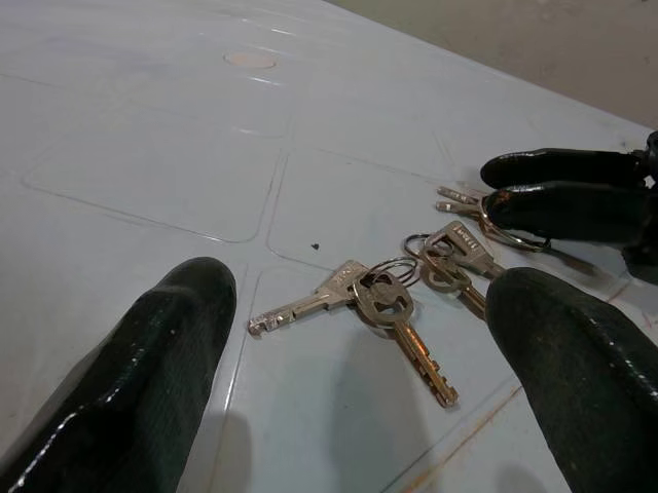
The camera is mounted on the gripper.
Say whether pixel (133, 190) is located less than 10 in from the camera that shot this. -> yes
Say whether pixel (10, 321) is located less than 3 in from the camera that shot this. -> no
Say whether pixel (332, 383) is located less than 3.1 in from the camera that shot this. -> no
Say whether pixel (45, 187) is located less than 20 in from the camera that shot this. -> yes
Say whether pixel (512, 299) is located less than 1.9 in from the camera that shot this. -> no
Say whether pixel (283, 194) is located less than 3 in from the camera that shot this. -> no
